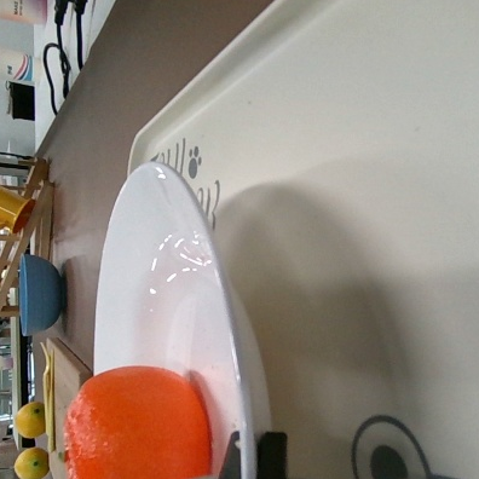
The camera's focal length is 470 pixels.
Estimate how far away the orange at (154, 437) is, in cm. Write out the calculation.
Physical size ≈ 6.7 cm
Edge pixels: (64, 439), (211, 437)
Size in the image = √((211 − 64)² + (439 − 437)²) = 147 px
Depth = focal length × physical size / size in the image = 470 × 6.7 / 147 = 21.4 cm
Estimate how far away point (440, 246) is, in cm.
13.3
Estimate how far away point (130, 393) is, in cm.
21.8
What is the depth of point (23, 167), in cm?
100.2
